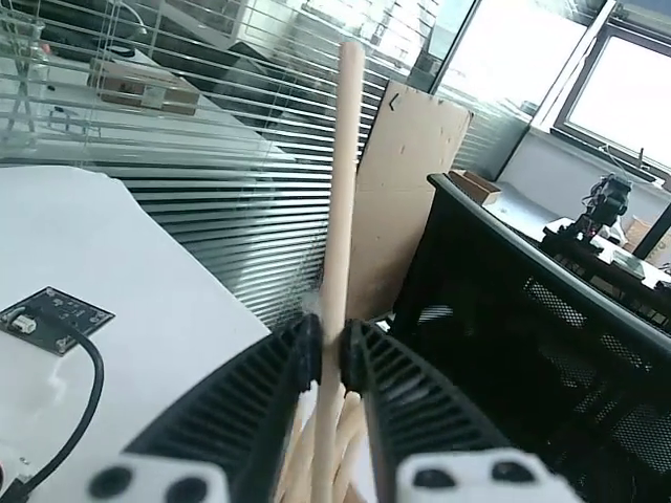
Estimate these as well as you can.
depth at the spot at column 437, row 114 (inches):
48.5
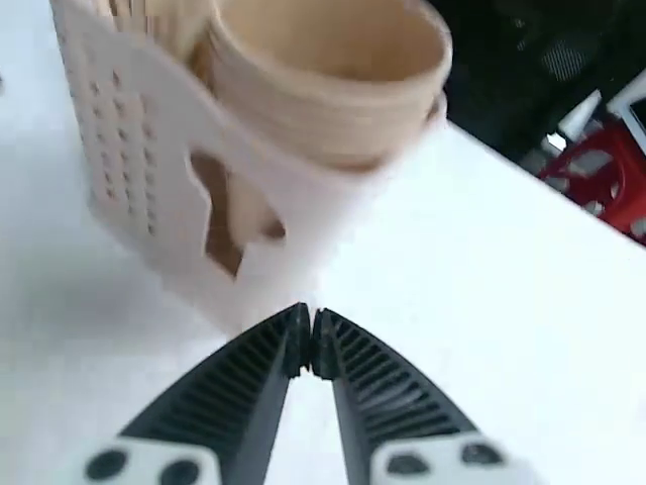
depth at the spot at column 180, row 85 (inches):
5.6
